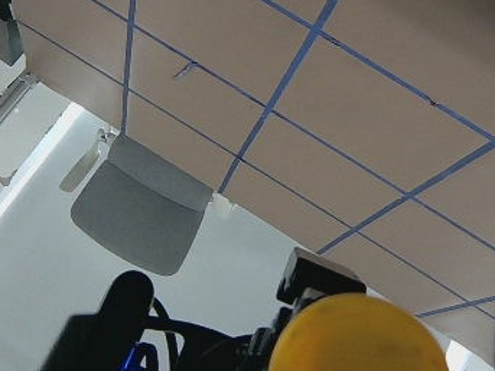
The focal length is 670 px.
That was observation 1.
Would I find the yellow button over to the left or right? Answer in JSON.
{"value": "right"}
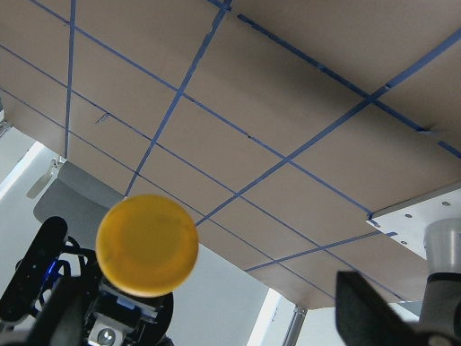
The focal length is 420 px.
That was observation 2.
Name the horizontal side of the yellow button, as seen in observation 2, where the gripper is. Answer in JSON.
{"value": "right"}
